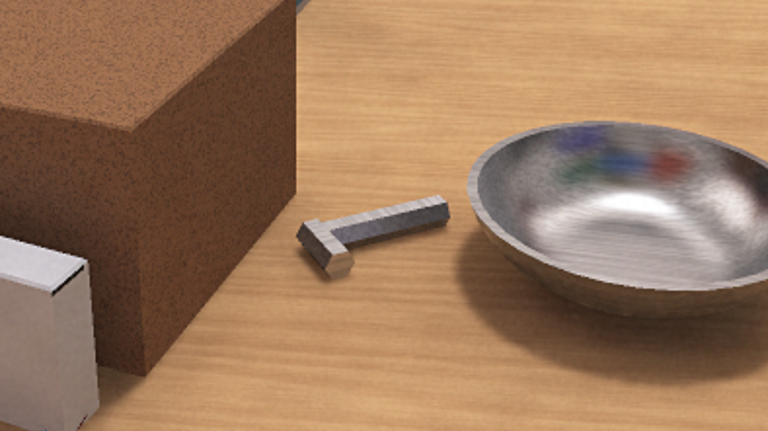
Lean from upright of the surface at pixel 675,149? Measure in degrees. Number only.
26

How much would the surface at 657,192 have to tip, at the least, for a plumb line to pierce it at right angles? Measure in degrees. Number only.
38

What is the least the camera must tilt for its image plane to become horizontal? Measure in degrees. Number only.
60

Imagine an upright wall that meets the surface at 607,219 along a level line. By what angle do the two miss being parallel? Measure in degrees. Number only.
88

